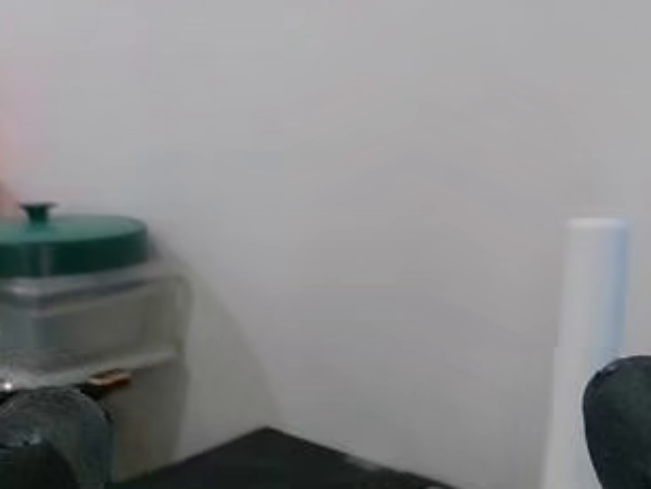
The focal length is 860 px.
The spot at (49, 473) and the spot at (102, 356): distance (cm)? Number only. 110.8
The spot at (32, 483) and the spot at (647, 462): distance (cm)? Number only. 5.9
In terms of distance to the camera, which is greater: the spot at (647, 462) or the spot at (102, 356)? spot at (102, 356)
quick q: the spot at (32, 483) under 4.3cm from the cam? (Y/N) N
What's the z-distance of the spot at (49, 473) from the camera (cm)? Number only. 7.9
